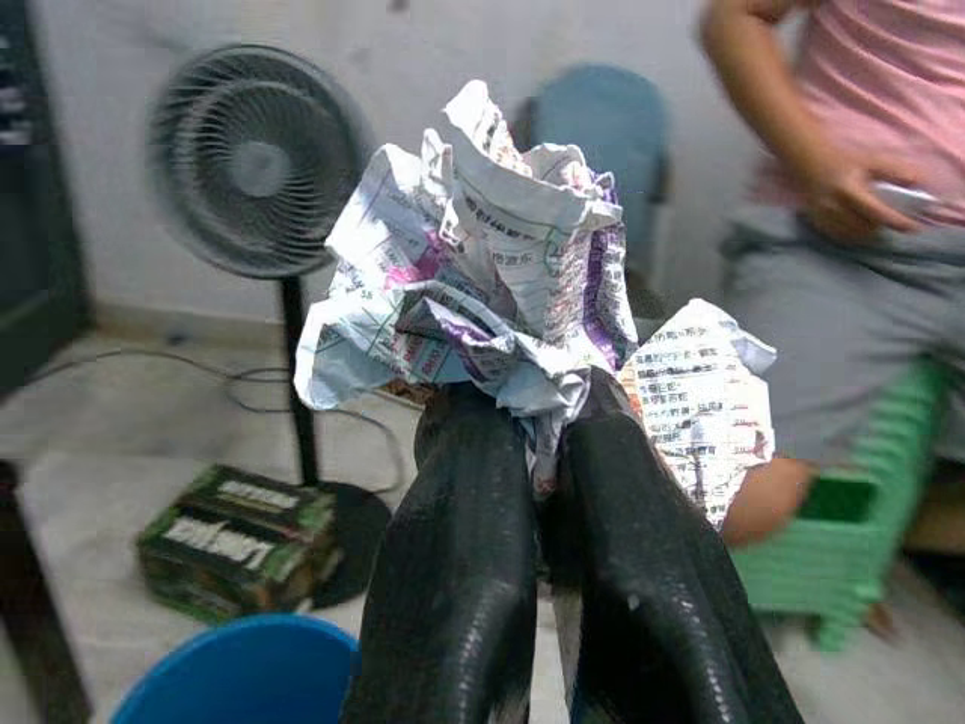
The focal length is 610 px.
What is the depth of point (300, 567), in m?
0.916
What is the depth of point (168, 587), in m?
0.925
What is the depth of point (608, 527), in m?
0.061
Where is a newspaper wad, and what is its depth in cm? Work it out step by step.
Position in the image: (691, 383)
Edges: (647, 341), (767, 460)
Apparent span = sqrt((767 - 647)**2 + (460 - 341)**2) = 169 px
True span ~ 2.9 cm
Distance from the camera = focal length * true span / apparent span = 610 * 2.9 / 169 = 10.5 cm
